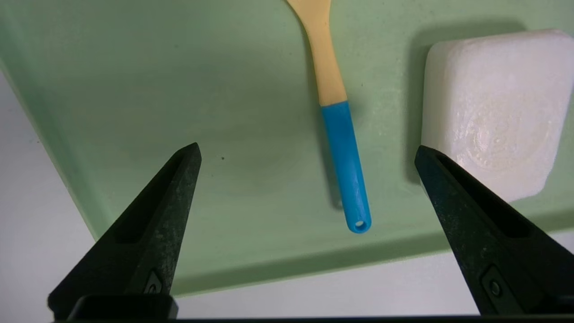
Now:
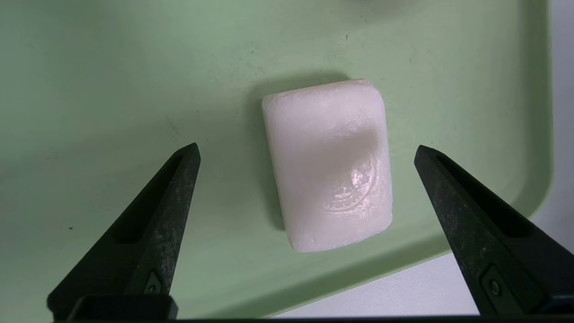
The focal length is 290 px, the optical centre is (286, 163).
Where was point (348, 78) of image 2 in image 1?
[525, 27]
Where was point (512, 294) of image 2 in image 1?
on the gripper
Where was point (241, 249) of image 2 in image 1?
[371, 198]
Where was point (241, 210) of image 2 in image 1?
[380, 160]
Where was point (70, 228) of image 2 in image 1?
[222, 160]
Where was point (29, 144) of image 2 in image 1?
[197, 77]
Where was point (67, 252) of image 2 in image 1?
[217, 182]
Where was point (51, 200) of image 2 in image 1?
[209, 132]
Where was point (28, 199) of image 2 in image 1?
[191, 130]
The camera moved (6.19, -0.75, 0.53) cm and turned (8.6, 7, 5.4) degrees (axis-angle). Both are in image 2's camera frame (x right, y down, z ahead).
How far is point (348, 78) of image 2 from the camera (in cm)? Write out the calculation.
In image 1: (525, 27)
Lens distortion: small
Without the rotation = (525, 27) rotated by (-8.6, -7, -5.4) degrees = (450, 68)
Shift in x = 450 − 348 = 102 px
Pixels from centre = 450 − 286 = 164 px
Depth = (focal length × move right − pixels from centre × move ahead) / shift = (290 × 6.19 − 164 × 0.53) / 102 = (1795.1 − 86.92) / 102 = 1708.18 / 102 = 16.7 cm
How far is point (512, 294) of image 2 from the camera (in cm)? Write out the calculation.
In image 1: it moves with the camera, so can't triangulate
Depth by eye ≈ 6.9 cm
